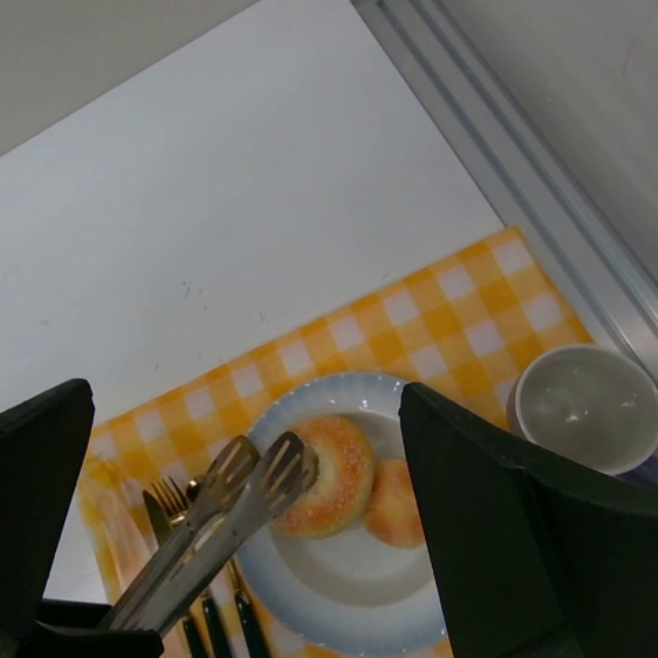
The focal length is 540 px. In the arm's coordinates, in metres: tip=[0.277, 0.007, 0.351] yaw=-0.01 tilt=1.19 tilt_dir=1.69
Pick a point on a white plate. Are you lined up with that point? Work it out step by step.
White plate: pixel (357, 595)
Spot straight below the gripper: (372, 454)
Error right in the image: about -0.022 m
Error up in the image: about -0.103 m
Image right, in the arm's axes = (cos(yaw), sin(yaw)) = (cos(-0.01), sin(-0.01)) = (1.000, -0.010)
Image up, in the arm's axes = (-sin(yaw), cos(yaw)) = (0.010, 1.000)
Move = error right * image right + error up * image up = -0.022 * (1.000, -0.010) + (-0.103) * (0.010, 1.000) = (-0.023, -0.103) m
New position = tip + move = (0.277, 0.007) + (-0.023, -0.103) = (0.254, -0.096) m
Distance to move = sqrt((-0.023)^2 + (-0.103)^2) = 0.106 m
Lined up (within 0.02 m)? 0.106 >= 0.02, so no
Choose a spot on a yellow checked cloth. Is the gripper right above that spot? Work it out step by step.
Yellow checked cloth: pixel (458, 328)
Spot straight below the gripper: (372, 454)
Error right in the image: about 0.071 m
Error up in the image: about 0.106 m
Image right, in the arm's axes = (cos(yaw), sin(yaw)) = (cos(-0.01), sin(-0.01)) = (1.000, -0.010)
Image up, in the arm's axes = (-sin(yaw), cos(yaw)) = (0.010, 1.000)
Move = error right * image right + error up * image up = 0.071 * (1.000, -0.010) + 0.106 * (0.010, 1.000) = (0.072, 0.105) m
New position = tip + move = (0.277, 0.007) + (0.072, 0.105) = (0.349, 0.112) m
Distance to move = sqrt(0.072^2 + 0.105^2) = 0.127 m
Lined up (within 0.02 m)? 0.127 >= 0.02, so no
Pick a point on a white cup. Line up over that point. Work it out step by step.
White cup: pixel (583, 403)
Spot straight below the gripper: (372, 454)
Error right in the image: about 0.155 m
Error up in the image: about 0.038 m
Image right, in the arm's axes = (cos(yaw), sin(yaw)) = (cos(-0.01), sin(-0.01)) = (1.000, -0.010)
Image up, in the arm's axes = (-sin(yaw), cos(yaw)) = (0.010, 1.000)
Move = error right * image right + error up * image up = 0.155 * (1.000, -0.010) + 0.038 * (0.010, 1.000) = (0.155, 0.036) m
New position = tip + move = (0.277, 0.007) + (0.155, 0.036) = (0.432, 0.043) m
Distance to move = sqrt(0.155^2 + 0.036^2) = 0.159 m
Lined up before moving (within 0.02 m)? 0.159 >= 0.02, so no
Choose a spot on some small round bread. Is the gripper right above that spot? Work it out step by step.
Small round bread: pixel (329, 506)
Spot straight below the gripper: (372, 454)
Error right in the image: about -0.032 m
Error up in the image: about -0.036 m
Image right, in the arm's axes = (cos(yaw), sin(yaw)) = (cos(-0.01), sin(-0.01)) = (1.000, -0.010)
Image up, in the arm's axes = (-sin(yaw), cos(yaw)) = (0.010, 1.000)
Move = error right * image right + error up * image up = -0.032 * (1.000, -0.010) + (-0.036) * (0.010, 1.000) = (-0.032, -0.036) m
New position = tip + move = (0.277, 0.007) + (-0.032, -0.036) = (0.245, -0.029) m
Distance to move = sqrt((-0.032)^2 + (-0.036)^2) = 0.048 m
Lined up (within 0.02 m)? 0.048 >= 0.02, so no
